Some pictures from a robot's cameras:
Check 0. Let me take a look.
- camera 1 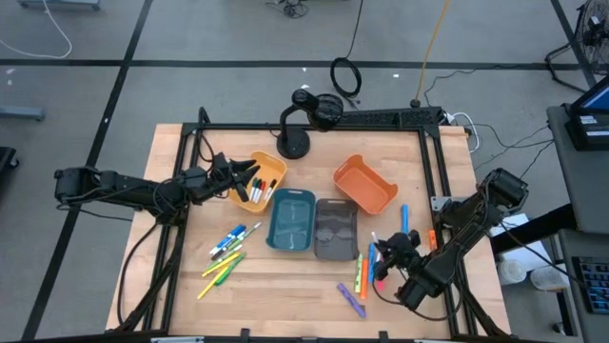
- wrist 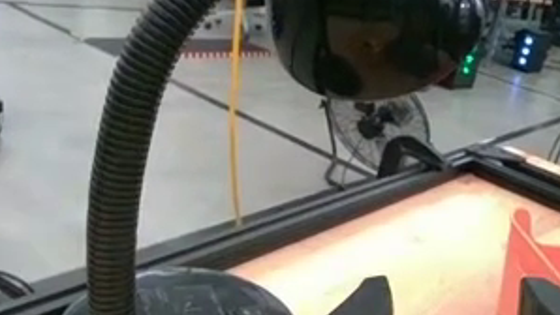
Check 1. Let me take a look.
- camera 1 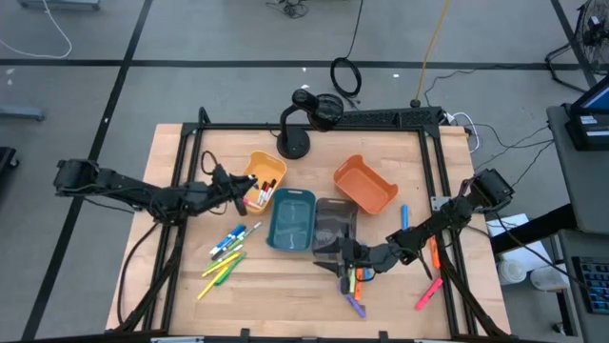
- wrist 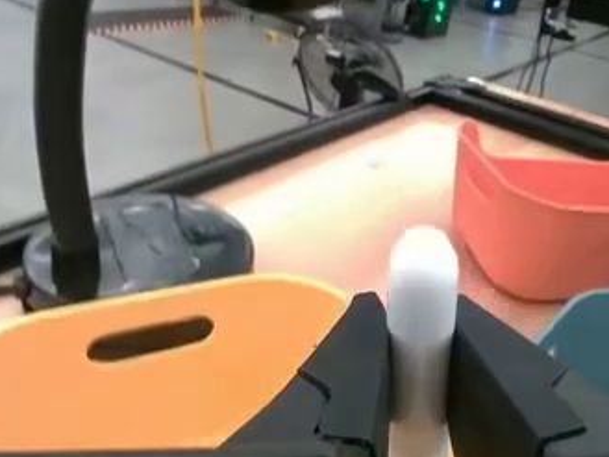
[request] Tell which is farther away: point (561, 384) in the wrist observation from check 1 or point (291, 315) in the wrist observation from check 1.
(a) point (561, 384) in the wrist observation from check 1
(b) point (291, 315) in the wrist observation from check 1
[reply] b
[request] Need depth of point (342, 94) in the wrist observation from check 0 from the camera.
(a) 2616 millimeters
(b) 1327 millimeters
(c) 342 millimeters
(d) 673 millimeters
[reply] c
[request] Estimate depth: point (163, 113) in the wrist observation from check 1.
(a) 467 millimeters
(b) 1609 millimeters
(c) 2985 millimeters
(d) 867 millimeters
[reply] c
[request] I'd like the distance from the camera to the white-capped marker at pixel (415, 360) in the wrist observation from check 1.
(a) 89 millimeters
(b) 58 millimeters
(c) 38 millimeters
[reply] a
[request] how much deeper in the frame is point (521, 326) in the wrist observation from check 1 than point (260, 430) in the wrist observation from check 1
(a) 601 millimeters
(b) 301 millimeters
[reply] b
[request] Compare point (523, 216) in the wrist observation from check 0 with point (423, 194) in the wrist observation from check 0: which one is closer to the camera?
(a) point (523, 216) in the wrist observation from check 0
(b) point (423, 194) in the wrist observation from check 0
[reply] a
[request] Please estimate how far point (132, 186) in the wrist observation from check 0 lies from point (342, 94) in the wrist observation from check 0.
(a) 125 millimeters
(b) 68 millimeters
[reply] a
